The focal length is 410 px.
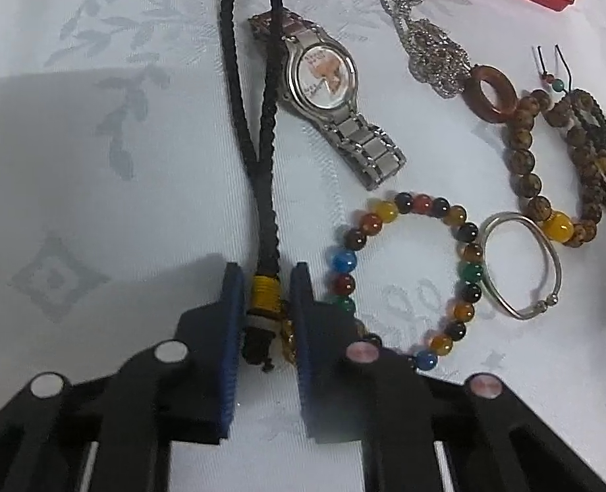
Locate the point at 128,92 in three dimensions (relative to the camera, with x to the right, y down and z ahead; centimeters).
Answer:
(-6.2, -5.3, 12.6)

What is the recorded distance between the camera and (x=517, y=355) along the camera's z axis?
15.1 cm

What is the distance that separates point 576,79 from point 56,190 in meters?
0.281

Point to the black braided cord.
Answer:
(257, 115)

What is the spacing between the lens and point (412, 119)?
15.5cm

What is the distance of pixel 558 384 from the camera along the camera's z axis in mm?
155

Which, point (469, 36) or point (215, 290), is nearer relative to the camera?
point (215, 290)

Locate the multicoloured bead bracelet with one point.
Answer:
[409,273]

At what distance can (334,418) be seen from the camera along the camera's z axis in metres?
0.071

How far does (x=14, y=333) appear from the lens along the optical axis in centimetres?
10.5

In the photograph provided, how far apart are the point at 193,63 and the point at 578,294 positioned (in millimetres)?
202

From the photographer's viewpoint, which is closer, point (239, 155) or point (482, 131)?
point (239, 155)

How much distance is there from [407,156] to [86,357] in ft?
0.442

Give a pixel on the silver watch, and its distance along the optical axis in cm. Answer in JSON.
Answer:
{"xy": [327, 92], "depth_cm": 13.8}

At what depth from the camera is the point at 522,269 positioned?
0.518 ft

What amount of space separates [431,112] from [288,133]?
0.065 m

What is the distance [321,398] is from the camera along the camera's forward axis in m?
0.073

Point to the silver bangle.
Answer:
[521, 263]

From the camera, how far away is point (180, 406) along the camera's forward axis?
6.6 cm

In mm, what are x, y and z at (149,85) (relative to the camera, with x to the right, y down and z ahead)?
(-55, -56, 129)

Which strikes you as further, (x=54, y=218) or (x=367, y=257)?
(x=367, y=257)
